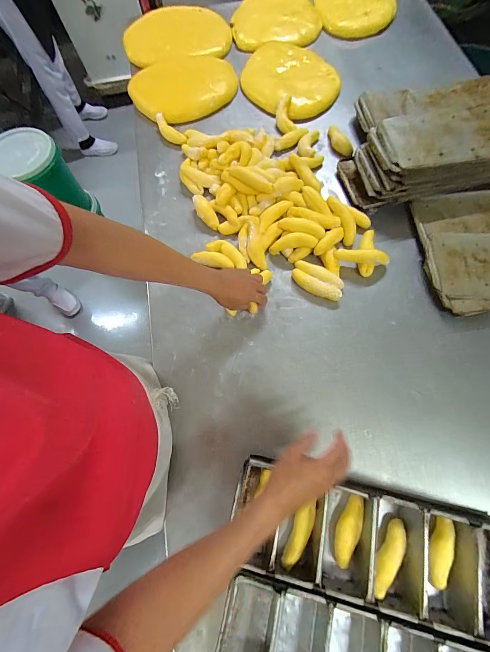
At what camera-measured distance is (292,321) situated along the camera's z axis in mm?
653

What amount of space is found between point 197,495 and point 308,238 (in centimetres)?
61.5

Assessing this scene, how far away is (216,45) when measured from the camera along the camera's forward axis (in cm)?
109.0

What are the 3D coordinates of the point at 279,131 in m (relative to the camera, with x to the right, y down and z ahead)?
(0.107, -0.595, 0.878)

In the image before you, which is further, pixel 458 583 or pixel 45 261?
pixel 458 583

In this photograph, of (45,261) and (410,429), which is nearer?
(45,261)

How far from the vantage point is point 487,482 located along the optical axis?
0.530m

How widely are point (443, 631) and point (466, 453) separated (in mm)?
292

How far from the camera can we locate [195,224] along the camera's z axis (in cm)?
76.9

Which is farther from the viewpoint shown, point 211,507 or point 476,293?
point 476,293

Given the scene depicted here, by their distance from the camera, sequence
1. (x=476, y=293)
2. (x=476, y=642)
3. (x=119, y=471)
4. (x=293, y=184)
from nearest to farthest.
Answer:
(x=119, y=471) → (x=476, y=642) → (x=476, y=293) → (x=293, y=184)

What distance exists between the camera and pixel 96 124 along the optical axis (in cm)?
225.9

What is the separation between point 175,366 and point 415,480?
0.537 meters

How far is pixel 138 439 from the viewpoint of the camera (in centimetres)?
37.5

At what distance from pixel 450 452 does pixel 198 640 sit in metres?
0.570

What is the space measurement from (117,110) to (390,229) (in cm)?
250.3

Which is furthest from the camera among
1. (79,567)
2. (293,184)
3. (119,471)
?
(293,184)

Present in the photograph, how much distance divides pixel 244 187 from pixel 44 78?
183.0 cm

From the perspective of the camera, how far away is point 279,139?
0.851 meters

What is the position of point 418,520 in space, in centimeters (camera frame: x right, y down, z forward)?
(30.6, 34.4, 47.9)

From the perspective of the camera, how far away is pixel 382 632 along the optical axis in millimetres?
405

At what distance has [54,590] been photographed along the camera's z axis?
217mm

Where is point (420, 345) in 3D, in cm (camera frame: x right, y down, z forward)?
(39.4, 4.4, 62.1)
